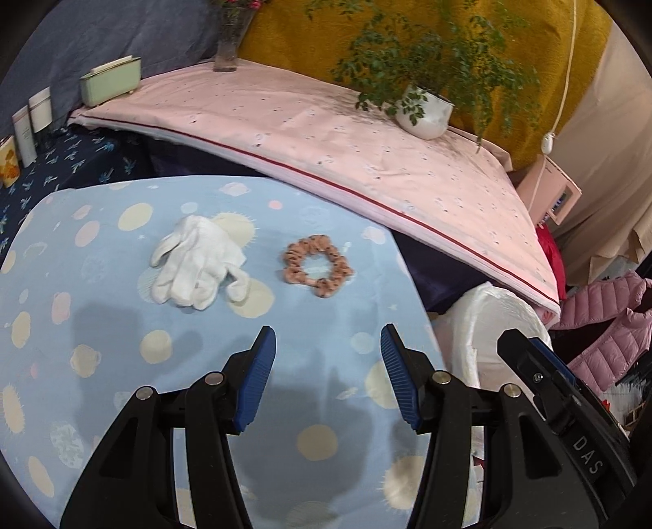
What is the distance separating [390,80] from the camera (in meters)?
0.474

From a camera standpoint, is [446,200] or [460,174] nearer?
[446,200]

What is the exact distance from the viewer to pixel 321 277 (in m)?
0.276

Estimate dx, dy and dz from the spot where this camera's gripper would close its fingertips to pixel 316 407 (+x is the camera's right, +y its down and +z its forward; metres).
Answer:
(-0.009, 0.088, 0.059)

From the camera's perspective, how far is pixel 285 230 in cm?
30.6

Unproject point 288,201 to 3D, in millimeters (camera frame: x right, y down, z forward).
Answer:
(-54, -88, 340)

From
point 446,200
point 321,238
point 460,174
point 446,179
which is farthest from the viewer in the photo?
point 460,174

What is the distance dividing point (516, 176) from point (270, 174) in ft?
2.913

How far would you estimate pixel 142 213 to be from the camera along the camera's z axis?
0.853ft

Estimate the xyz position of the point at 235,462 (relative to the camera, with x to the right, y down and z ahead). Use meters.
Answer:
(-0.072, 0.157, 0.142)

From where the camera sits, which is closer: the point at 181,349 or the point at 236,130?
the point at 181,349

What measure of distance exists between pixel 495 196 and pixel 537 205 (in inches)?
9.27

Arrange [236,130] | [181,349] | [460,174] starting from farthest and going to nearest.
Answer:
[460,174] → [236,130] → [181,349]

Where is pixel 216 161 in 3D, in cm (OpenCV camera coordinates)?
(-18.4, -17.1, 36.4)

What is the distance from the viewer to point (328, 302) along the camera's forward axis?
258 millimetres

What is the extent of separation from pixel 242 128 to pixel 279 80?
51.1 centimetres

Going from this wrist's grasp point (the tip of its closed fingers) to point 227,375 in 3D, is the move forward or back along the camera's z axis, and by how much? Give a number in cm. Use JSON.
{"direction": "back", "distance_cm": 5.1}

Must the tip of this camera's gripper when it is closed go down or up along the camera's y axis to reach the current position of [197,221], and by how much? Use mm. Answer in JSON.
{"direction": "up", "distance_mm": 80}

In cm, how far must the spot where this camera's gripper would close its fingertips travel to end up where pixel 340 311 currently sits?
12.7

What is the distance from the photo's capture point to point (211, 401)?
0.063 m

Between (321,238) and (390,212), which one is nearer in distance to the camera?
(321,238)

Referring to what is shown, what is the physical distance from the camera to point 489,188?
54.5cm

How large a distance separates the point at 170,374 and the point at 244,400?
0.508 ft

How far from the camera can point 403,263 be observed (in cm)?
33.2

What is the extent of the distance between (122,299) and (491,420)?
0.296 meters

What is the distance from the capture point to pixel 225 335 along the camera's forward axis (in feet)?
0.682

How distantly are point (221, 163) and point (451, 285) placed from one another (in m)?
0.630
